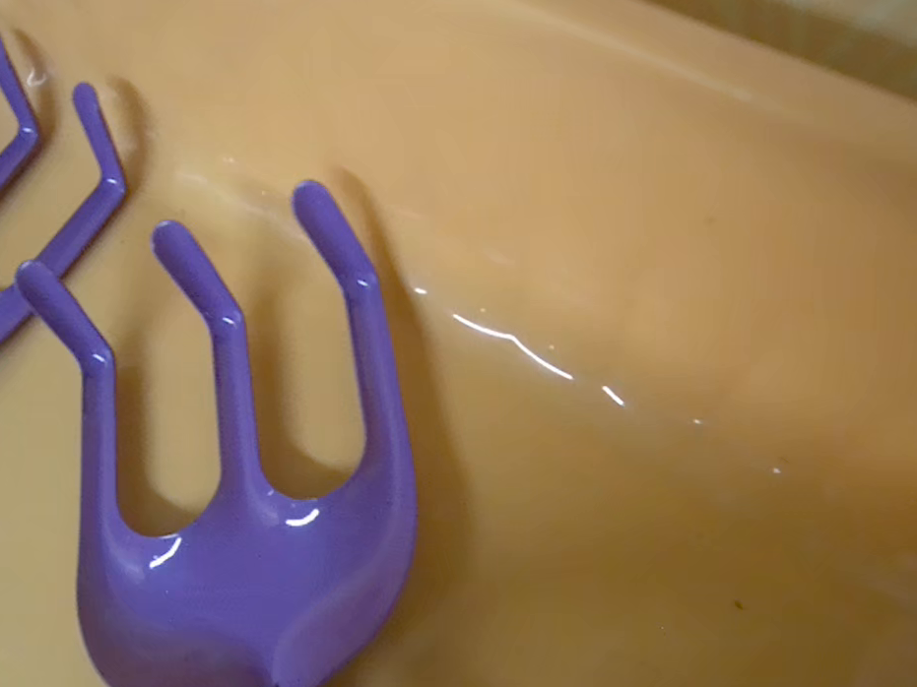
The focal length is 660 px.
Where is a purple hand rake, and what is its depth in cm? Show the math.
Position in the image: (249, 586)
Opposite edges: (85, 638), (404, 579)
Size in the image = √((404 − 85)² + (638 − 579)²) = 324 px
True size ≈ 7.0 cm
Depth = focal length × true size ÷ size in the image = 660 × 7.0 ÷ 324 = 14.3 cm
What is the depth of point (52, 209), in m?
0.180
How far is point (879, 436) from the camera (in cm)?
12.6
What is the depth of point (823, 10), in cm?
15.6
